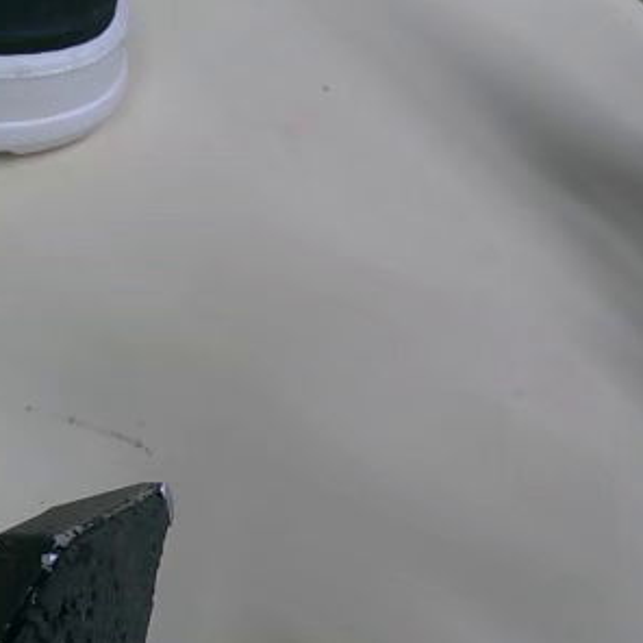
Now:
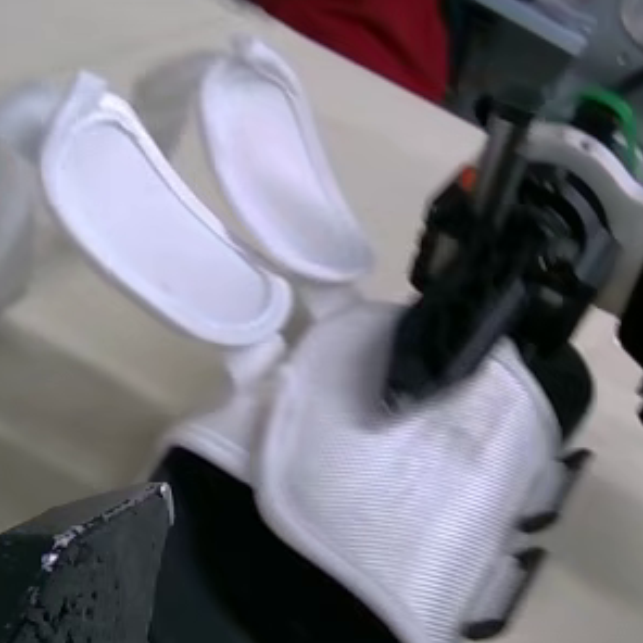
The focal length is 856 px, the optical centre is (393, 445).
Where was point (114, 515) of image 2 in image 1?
on the gripper
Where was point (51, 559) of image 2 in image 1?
on the gripper
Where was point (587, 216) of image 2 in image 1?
out of view
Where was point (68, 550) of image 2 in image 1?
on the gripper
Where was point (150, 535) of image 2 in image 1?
on the gripper
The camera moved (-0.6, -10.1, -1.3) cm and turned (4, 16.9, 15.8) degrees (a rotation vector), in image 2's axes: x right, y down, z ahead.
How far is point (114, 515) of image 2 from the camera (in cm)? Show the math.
Match in image 1: it moves with the camera, so can't triangulate
Estimated depth ≈ 8.3 cm
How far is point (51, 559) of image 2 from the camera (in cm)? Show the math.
Match in image 1: it moves with the camera, so can't triangulate
Estimated depth ≈ 7.0 cm
